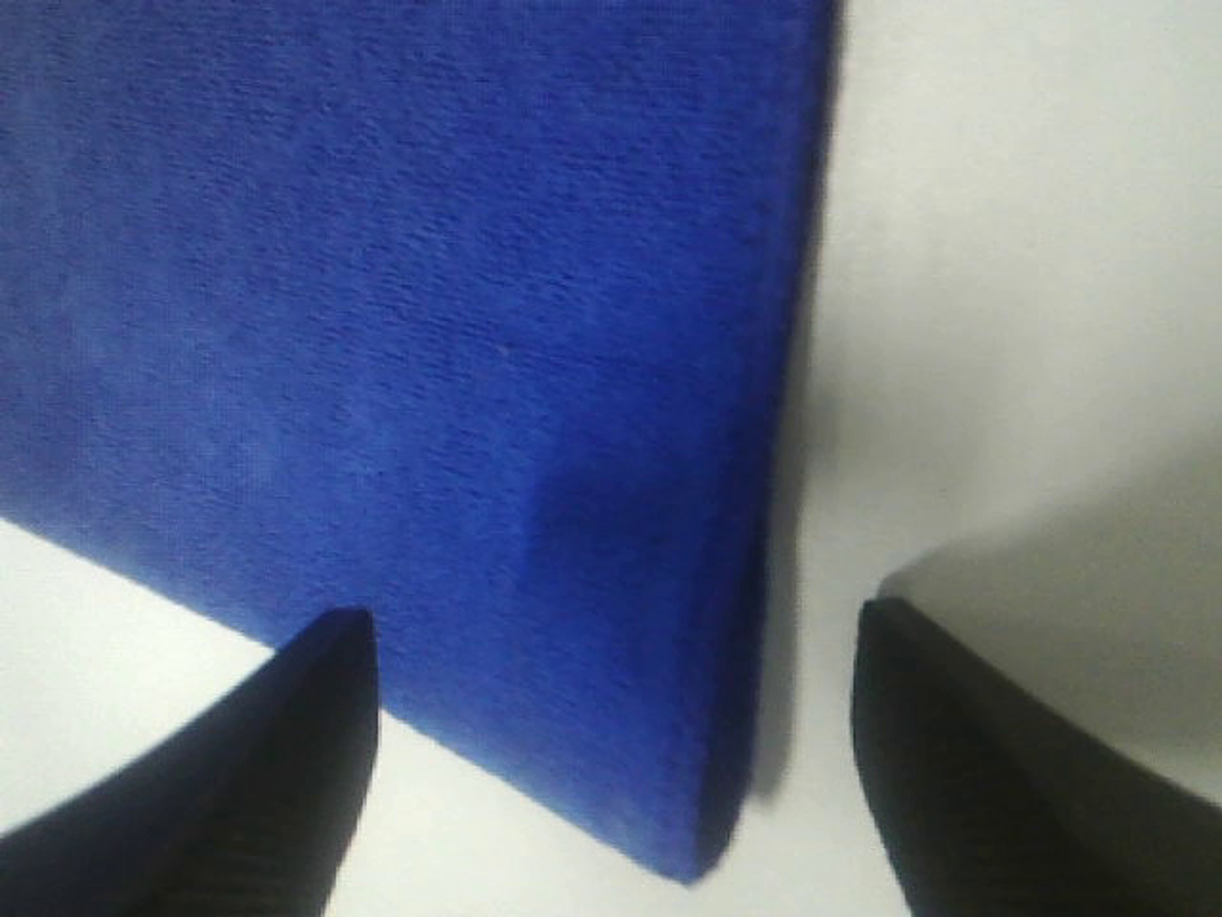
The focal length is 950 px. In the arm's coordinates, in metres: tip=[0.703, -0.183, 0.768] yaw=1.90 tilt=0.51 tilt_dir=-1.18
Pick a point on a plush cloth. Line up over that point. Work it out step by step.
Plush cloth: at (396, 297)
Where the gripper would land: (659, 620)
Offset right in the picture ≈ -0.044 m
Offset up in the picture ≈ 0.039 m
Picture right, in the arm's axes = (cos(yaw), sin(yaw)) = (cos(1.90), sin(1.90)) = (-0.323, 0.946)
Picture up, in the arm's axes = (-sin(yaw), cos(yaw)) = (-0.946, -0.323)
Move = offset right · picture right + offset up · picture up = -0.044 · (-0.323, 0.946) + 0.039 · (-0.946, -0.323) = (-0.023, -0.054) m
Goal = tip + move = (0.703, -0.183) + (-0.023, -0.054) = (0.680, -0.237) m
Length of the move = √((-0.023)² + (-0.054)²) = 0.059 m
Lined up before the move (within 0.02 m)? 0.059 ≥ 0.02, so no
